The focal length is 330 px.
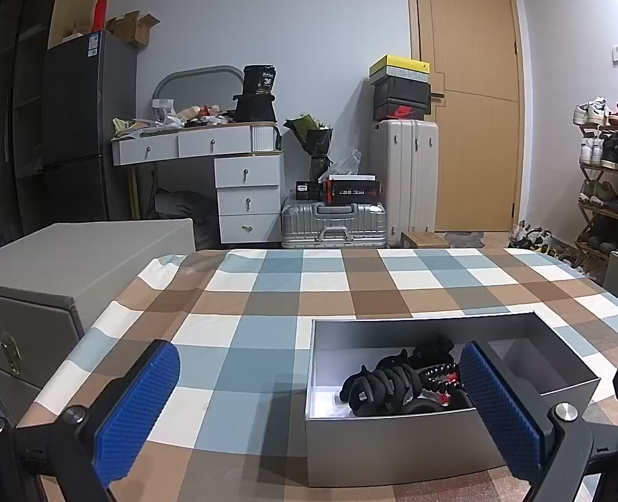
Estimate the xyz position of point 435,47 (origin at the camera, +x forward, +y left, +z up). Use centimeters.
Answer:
(181.1, -83.7, 137.1)

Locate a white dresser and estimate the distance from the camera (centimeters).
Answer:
(233,173), 163.3 centimeters

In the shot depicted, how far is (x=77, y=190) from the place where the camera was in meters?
1.61

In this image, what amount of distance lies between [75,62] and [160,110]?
0.68m

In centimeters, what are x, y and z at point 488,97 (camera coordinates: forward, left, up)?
(190.4, -125.7, 108.1)

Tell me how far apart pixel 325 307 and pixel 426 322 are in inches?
6.54

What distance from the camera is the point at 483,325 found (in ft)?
0.73

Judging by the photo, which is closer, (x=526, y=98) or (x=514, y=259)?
(x=514, y=259)

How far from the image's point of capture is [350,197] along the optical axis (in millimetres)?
1459

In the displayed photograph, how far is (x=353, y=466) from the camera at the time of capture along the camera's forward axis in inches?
5.88

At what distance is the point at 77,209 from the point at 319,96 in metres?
1.66

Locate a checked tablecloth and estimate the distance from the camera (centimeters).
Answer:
(264, 302), 39.3 centimeters

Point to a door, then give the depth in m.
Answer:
[470, 97], 1.913 m

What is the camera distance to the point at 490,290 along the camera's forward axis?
400mm

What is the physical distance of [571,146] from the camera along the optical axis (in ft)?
5.01

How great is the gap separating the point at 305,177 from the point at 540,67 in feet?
6.28

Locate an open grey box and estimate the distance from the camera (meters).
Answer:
(404, 447), 0.143 meters

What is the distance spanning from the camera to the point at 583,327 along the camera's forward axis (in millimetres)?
286

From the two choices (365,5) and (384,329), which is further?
(365,5)

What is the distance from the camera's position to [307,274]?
471 millimetres

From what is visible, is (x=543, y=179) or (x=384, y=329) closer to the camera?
(x=384, y=329)
